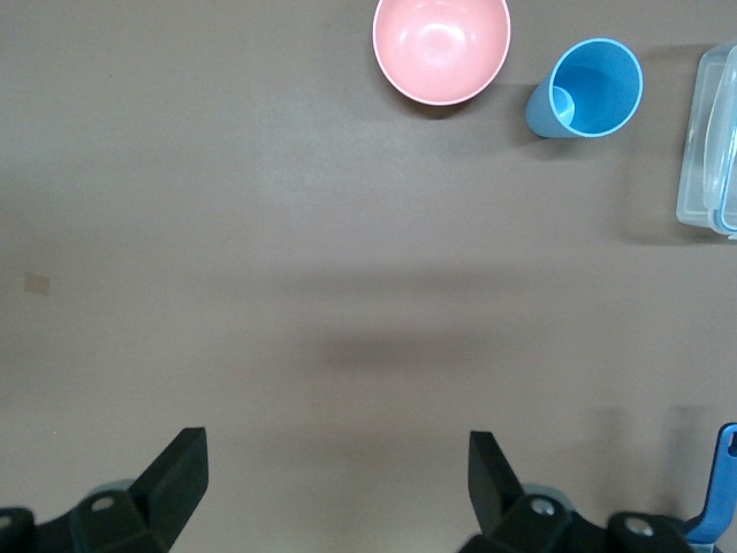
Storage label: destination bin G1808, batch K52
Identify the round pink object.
The round pink object is a bowl.

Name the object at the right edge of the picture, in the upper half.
A clear plastic container

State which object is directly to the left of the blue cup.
The pink bowl is directly to the left of the blue cup.

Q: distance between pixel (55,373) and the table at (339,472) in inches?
~14.9 inches

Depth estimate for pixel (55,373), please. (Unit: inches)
~21.8 inches

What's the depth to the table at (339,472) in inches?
~22.6 inches

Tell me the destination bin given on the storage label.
The destination bin on the label is G1808.

